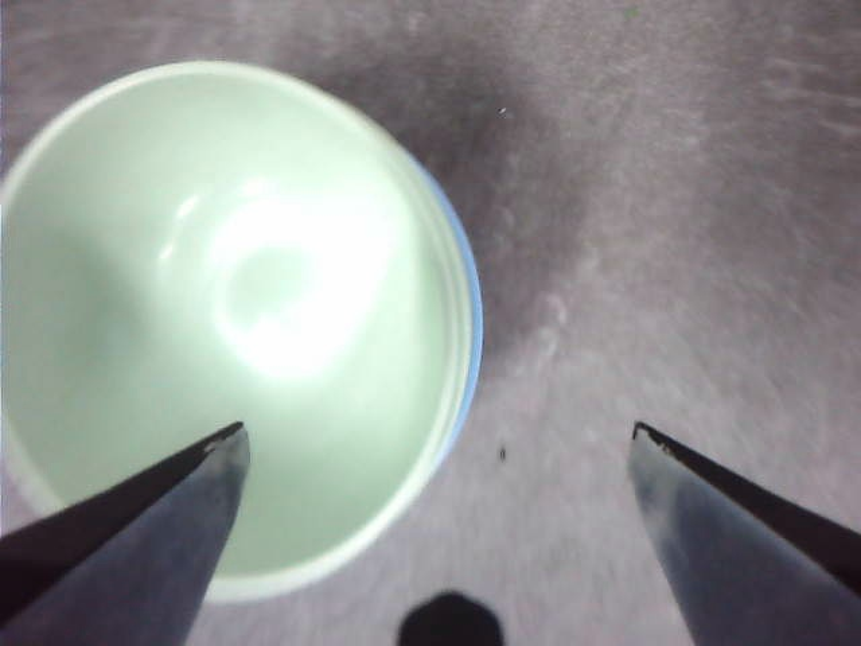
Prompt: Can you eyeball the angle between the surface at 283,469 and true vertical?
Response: 32°

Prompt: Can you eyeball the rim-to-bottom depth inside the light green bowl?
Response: 6.9 centimetres

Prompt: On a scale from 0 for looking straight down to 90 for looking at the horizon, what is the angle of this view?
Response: 13°

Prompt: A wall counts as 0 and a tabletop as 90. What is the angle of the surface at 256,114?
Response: 19°

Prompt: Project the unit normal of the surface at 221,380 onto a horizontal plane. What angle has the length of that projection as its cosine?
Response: 30°

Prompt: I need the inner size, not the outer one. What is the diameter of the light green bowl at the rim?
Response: 13.0 centimetres

